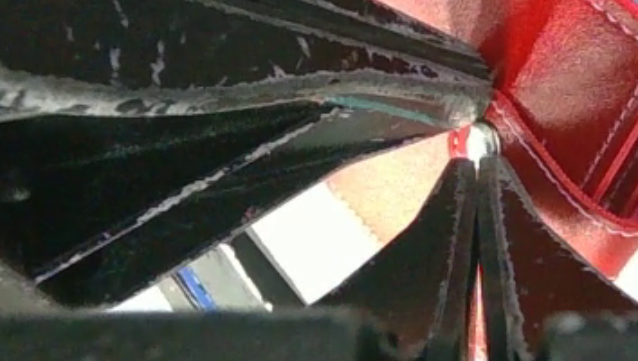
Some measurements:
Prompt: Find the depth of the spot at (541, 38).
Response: The range from the camera to the spot at (541, 38) is 127 mm.

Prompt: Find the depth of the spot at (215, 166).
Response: The range from the camera to the spot at (215, 166) is 119 mm.

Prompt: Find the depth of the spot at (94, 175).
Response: The range from the camera to the spot at (94, 175) is 118 mm.

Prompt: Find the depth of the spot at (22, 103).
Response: The range from the camera to the spot at (22, 103) is 74 mm.

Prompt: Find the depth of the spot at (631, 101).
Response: The range from the camera to the spot at (631, 101) is 115 mm.

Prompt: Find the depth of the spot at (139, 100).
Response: The range from the camera to the spot at (139, 100) is 85 mm.

